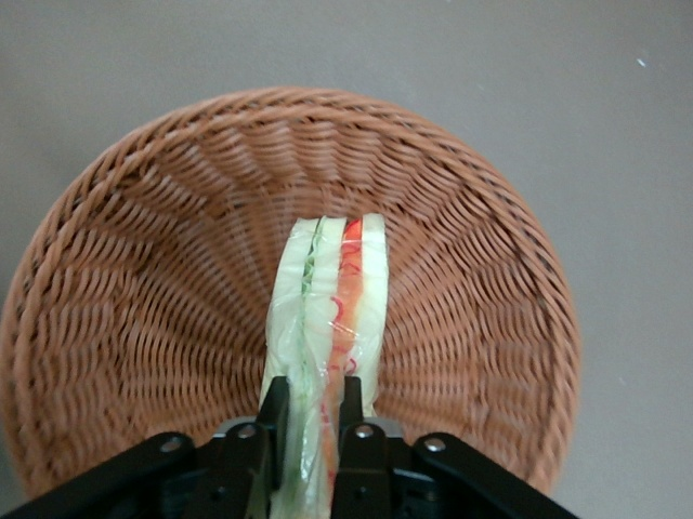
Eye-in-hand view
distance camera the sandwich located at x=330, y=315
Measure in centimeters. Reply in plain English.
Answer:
The distance between the lens and the sandwich located at x=330, y=315 is 16.5 cm.
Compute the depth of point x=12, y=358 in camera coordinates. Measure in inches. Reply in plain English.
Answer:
Along the camera's viewing axis, point x=12, y=358 is 8.0 in out.
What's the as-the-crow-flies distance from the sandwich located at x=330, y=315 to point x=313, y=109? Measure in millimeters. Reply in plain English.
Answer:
The distance separating the sandwich located at x=330, y=315 and point x=313, y=109 is roughly 99 mm.
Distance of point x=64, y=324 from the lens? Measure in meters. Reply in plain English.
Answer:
Point x=64, y=324 lies at roughly 0.218 m from the camera.
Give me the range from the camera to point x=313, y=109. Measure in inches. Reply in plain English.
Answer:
Point x=313, y=109 appears at a camera distance of 7.8 in.
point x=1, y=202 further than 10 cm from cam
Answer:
Yep.
